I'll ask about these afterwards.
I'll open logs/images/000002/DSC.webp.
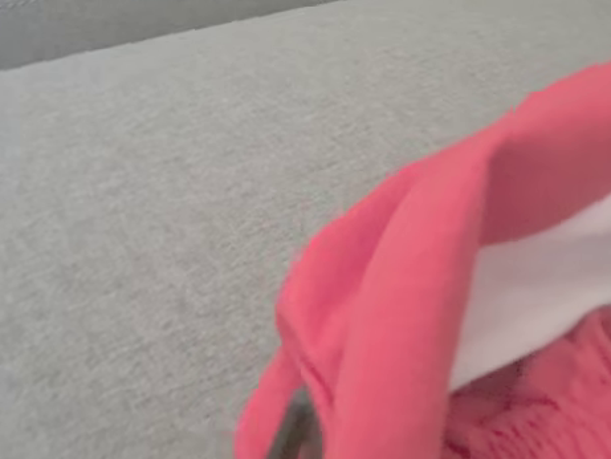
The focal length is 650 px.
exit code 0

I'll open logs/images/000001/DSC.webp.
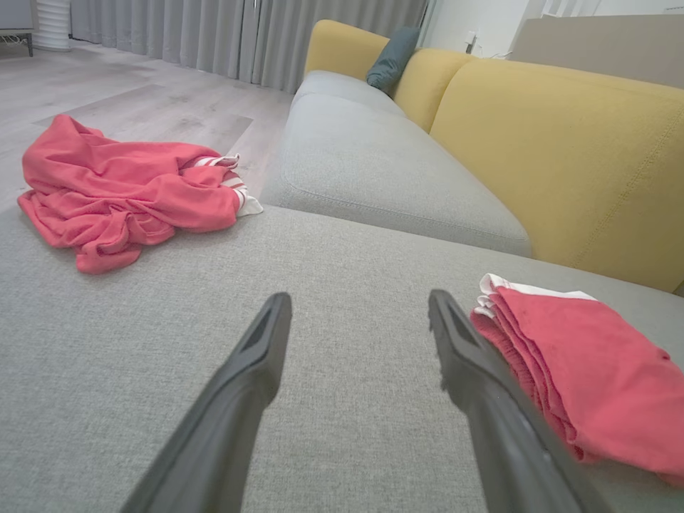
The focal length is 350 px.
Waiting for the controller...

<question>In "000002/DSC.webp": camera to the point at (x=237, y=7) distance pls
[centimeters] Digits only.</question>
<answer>48.7</answer>
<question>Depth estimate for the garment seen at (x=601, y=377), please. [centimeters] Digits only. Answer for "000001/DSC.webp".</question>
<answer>22.4</answer>
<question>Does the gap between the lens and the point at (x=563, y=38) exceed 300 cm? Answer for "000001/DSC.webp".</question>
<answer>no</answer>
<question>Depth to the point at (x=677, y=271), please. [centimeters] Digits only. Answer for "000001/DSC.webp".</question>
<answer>68.0</answer>
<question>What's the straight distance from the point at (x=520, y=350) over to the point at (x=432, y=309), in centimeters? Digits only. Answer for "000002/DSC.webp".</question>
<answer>3.0</answer>
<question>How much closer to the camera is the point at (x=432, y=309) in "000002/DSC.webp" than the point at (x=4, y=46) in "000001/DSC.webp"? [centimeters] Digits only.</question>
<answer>229.8</answer>
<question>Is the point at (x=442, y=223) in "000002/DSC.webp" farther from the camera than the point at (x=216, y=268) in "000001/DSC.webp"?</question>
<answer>no</answer>
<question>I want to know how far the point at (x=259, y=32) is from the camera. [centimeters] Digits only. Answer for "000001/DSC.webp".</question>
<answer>329.0</answer>
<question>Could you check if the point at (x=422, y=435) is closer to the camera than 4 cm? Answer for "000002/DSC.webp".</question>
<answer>no</answer>
